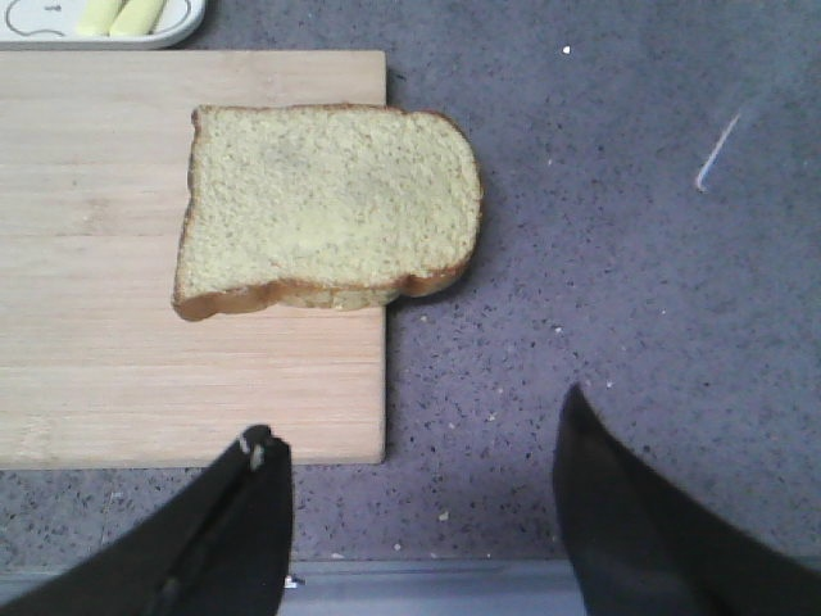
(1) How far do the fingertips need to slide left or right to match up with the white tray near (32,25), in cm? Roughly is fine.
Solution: 24 cm to the left
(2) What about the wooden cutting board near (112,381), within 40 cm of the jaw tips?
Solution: Yes
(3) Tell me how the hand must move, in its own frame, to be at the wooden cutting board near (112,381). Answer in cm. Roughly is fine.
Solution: 13 cm to the left, 6 cm down, 15 cm forward
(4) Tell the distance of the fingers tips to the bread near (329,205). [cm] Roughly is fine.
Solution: About 20 cm
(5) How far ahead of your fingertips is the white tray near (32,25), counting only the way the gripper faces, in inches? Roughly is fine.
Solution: About 13 in
